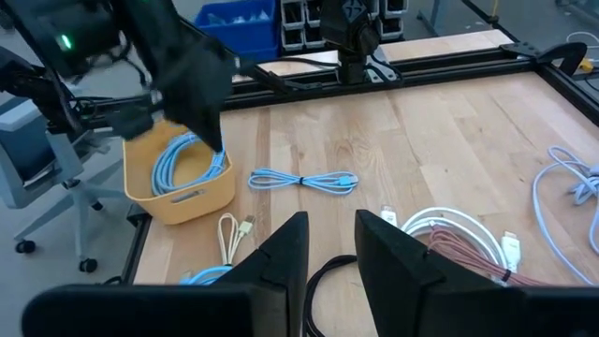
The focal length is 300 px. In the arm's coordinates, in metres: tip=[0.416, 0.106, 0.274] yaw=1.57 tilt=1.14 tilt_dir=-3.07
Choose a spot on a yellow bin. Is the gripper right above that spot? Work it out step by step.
Yellow bin: pixel (173, 207)
Going straight down, the gripper lands: below the image
Error right in the image ≈ -0.215 m
Error up in the image ≈ 0.187 m
Image right, in the arm's axes = (cos(yaw), sin(yaw)) = (cos(1.57), sin(1.57)) = (0.001, 1.000)
Image up, in the arm's axes = (-sin(yaw), cos(yaw)) = (-1.000, 0.001)
Move = error right * image right + error up * image up = -0.215 * (0.001, 1.000) + 0.187 * (-1.000, 0.001) = (-0.187, -0.215) m
Target = tip + move = (0.416, 0.106) + (-0.187, -0.215) = (0.229, -0.109) m
Distance to move = sqrt((-0.187)^2 + (-0.215)^2) = 0.285 m
Lined up (within 0.02 m)? 0.285 >= 0.02, so no
